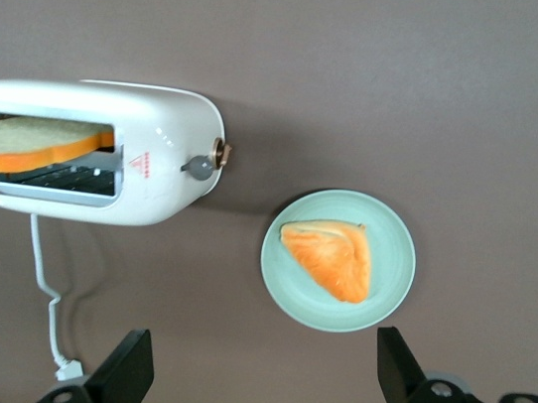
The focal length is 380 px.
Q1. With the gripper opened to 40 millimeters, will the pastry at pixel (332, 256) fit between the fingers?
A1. No.

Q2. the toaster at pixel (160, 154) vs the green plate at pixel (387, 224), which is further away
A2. The green plate.

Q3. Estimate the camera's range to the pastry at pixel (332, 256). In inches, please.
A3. 18.4 inches.

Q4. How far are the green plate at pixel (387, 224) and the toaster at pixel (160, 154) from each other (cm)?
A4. 29.3 centimeters.

